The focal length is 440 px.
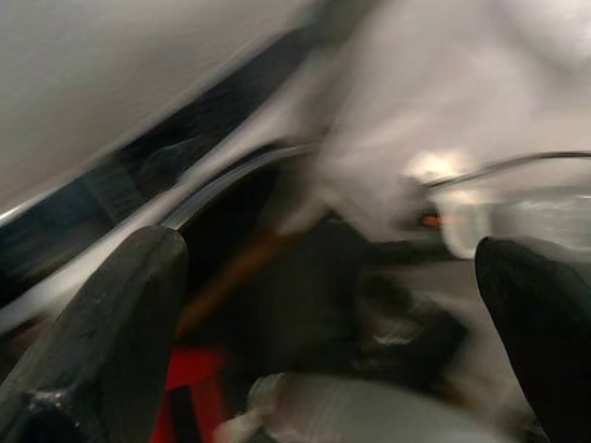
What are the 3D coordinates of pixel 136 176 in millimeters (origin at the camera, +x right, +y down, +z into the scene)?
(-134, -38, 366)

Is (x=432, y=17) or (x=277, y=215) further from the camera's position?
(x=277, y=215)

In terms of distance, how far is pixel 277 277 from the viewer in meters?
0.882

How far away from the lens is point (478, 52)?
1.369 feet

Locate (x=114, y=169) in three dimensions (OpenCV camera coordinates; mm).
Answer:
(-135, -39, 324)

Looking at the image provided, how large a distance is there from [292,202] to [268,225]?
6.7 centimetres

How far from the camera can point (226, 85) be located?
1.272 feet

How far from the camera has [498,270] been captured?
92 millimetres

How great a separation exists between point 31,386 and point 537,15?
17.47 inches

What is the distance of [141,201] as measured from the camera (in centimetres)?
39.8

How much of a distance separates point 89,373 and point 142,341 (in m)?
0.014

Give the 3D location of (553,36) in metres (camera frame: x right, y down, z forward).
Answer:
(0.222, -0.160, 0.373)

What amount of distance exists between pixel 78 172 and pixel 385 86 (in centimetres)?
37.6

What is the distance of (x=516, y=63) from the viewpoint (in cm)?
40.3

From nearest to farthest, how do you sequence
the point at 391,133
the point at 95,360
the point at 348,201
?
the point at 95,360
the point at 391,133
the point at 348,201

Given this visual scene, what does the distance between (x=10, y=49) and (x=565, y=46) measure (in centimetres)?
40.9

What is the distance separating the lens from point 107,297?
0.222 ft

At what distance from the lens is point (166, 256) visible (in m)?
0.083

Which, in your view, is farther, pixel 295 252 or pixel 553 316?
pixel 295 252

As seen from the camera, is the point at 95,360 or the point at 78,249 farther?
the point at 78,249

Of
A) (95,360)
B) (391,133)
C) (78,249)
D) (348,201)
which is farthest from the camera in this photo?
(348,201)

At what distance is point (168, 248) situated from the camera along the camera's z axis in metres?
0.085

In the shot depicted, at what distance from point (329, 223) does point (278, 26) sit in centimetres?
55.1
